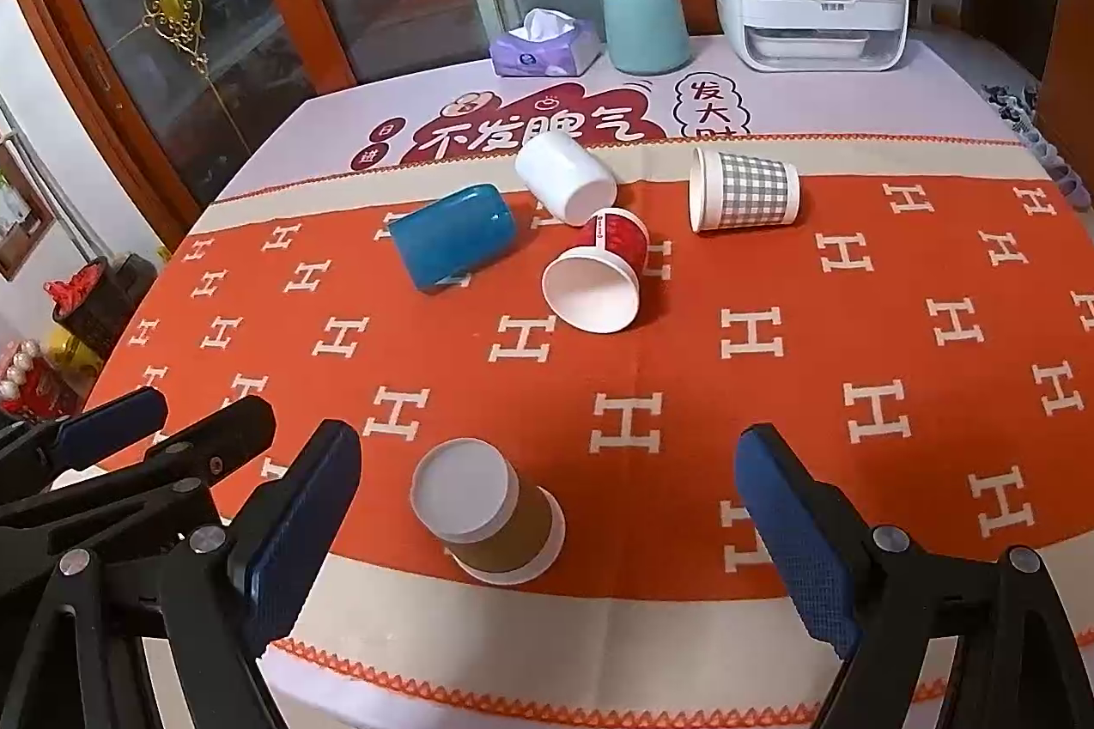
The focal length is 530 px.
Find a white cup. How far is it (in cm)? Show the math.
Pixel: (565, 177)
Edge pixels: (540, 199), (591, 155)
Size in pixels = sqrt((591 - 540)**2 + (199 - 155)**2) = 67 px
Real size ~ 6.1 cm
Depth = focal length * real size / size in pixels = 530 * 6.1 / 67 = 48.3 cm
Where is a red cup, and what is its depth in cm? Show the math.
Pixel: (589, 282)
Edge pixels: (565, 321), (647, 229)
Size in pixels = sqrt((647 - 565)**2 + (321 - 229)**2) = 123 px
Real size ~ 9.6 cm
Depth = focal length * real size / size in pixels = 530 * 9.6 / 123 = 41.4 cm
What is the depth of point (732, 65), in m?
0.66
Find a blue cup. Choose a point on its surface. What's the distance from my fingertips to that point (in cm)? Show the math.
Where the fingertips would meet: pixel (551, 437), depth ~ 12.9 cm
Blue cup: pixel (446, 239), depth ~ 44.6 cm
Ahead = object depth - fingertip depth = 44.6 - 12.9 = 31.7 cm
Right of the fingertips ~ -8.8 cm
Down from the fingertips ~ -8.1 cm
Straight-line distance = sqrt(ahead**2 + right**2 + down**2) = sqrt(31.7**2 + (-8.8)**2 + (-8.1)**2) = 33.9 cm
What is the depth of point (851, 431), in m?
0.30
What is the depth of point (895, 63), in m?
0.58
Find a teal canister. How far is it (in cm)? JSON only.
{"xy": [646, 26], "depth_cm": 62.2}
